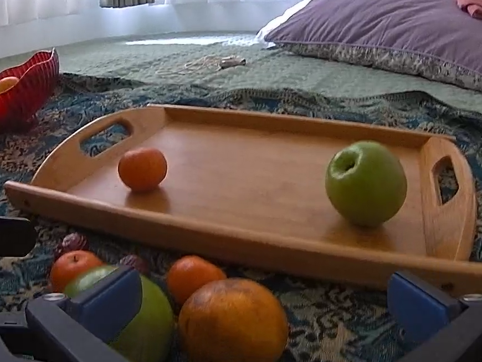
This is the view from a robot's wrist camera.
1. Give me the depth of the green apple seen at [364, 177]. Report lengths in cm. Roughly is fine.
That's 26 cm.
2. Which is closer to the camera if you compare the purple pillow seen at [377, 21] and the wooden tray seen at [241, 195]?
The wooden tray is closest.
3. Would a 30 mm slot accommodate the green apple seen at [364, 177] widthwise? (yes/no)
no
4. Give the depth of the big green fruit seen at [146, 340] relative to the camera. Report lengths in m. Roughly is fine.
Estimated at 0.16 m.
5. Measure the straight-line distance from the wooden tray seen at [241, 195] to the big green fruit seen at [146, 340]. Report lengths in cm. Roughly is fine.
~18 cm
